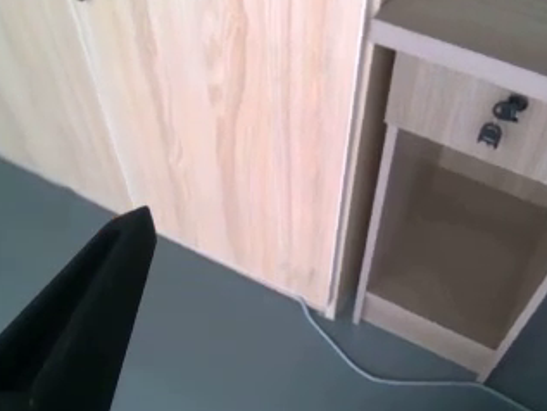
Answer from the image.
The spot at pixel (175, 380) from the spot at pixel (314, 164), distance? Use centimetres. Round it.
roughly 52 cm
Checking: how far is the spot at pixel (482, 285) from the spot at pixel (152, 132)? Use centimetres. Round it.
roughly 65 cm
I'd like the distance from the camera to the spot at pixel (175, 380). Use centimetres. Round it.
roughly 105 cm
Does the camera see the spot at pixel (54, 90) at a greater distance than the spot at pixel (385, 159)? (yes/no)
yes
If you measured from the camera, would the spot at pixel (221, 52) or the spot at pixel (152, 132) be closer?
the spot at pixel (221, 52)
